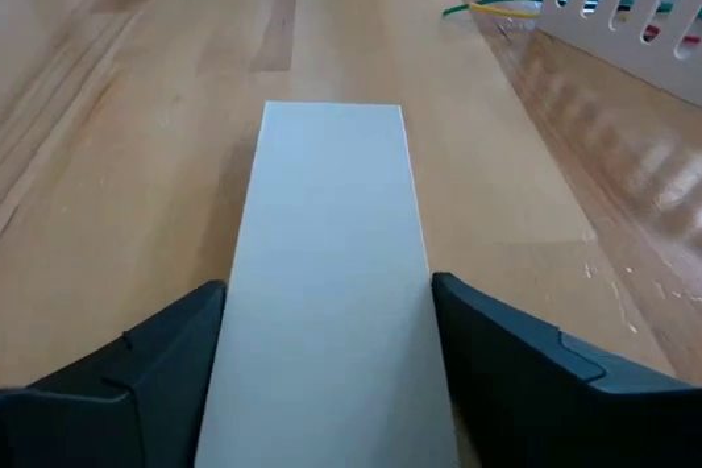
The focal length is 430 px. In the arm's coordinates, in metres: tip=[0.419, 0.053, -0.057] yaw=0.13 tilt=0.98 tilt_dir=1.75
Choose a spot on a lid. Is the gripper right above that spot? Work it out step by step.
Lid: at (329, 244)
Going straight down, the gripper lands at: (343, 302)
Error right in the picture ≈ -0.003 m
Error up in the picture ≈ 0.014 m
Picture right, in the arm's axes = (cos(yaw), sin(yaw)) = (cos(0.13), sin(0.13)) = (0.992, 0.130)
Picture up, in the arm's axes = (-sin(yaw), cos(yaw)) = (-0.130, 0.992)
Move = error right × picture right + error up × picture up = -0.003 × (0.992, 0.130) + 0.014 × (-0.130, 0.992) = (-0.005, 0.013) m
Goal = tip + move = (0.419, 0.053) + (-0.005, 0.013) = (0.414, 0.066) m
Distance to move = √((-0.005)² + 0.013²) = 0.014 m
Lined up (within 0.02 m)? 0.014 < 0.02, so yes
